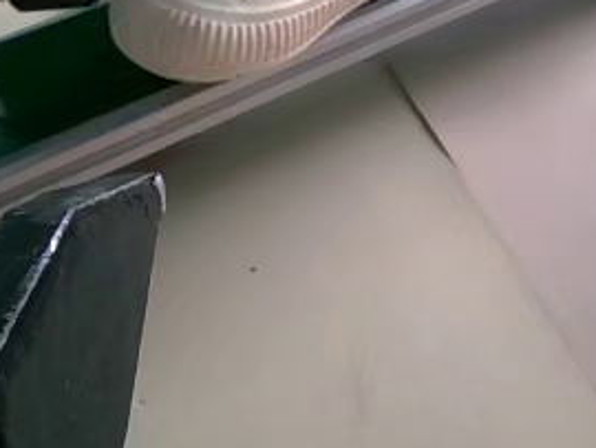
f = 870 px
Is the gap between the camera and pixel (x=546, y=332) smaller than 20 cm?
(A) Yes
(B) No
(B) No
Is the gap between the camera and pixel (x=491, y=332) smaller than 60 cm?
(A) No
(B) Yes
(B) Yes
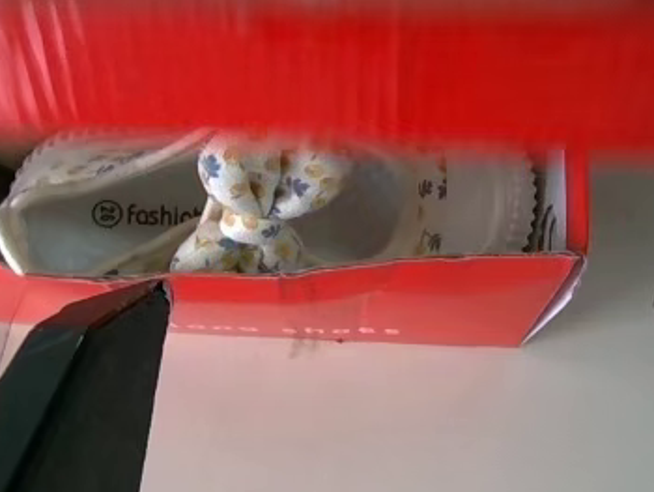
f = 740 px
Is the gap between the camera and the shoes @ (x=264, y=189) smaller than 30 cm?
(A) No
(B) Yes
(B) Yes
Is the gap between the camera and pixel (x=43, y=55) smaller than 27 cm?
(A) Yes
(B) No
(A) Yes
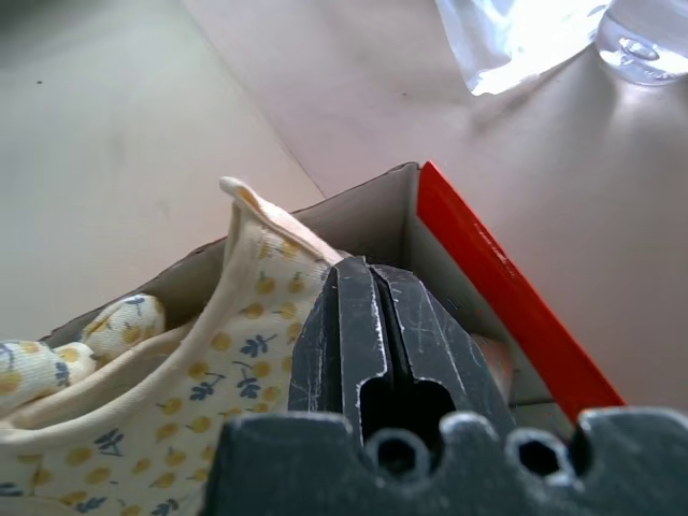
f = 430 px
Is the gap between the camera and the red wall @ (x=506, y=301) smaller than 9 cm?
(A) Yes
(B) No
(B) No
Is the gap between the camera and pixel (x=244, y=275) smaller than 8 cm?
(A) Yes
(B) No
(B) No
